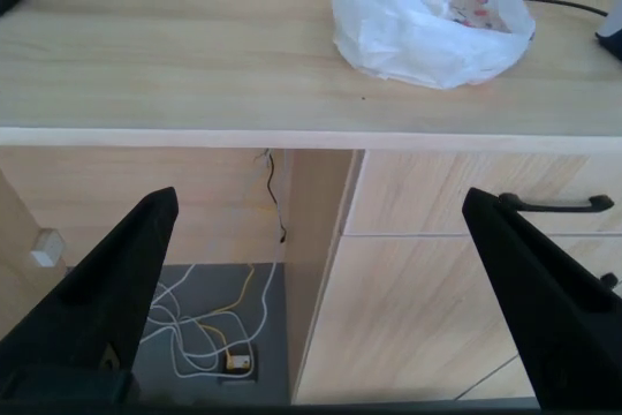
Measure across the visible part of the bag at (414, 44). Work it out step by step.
Actual size ≈ 17.7 cm
Edges: (336, 44), (529, 44)
Apparent size = 529 - 336 = 193 px
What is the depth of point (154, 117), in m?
0.316
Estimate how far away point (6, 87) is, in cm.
33.2
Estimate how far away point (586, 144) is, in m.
0.347
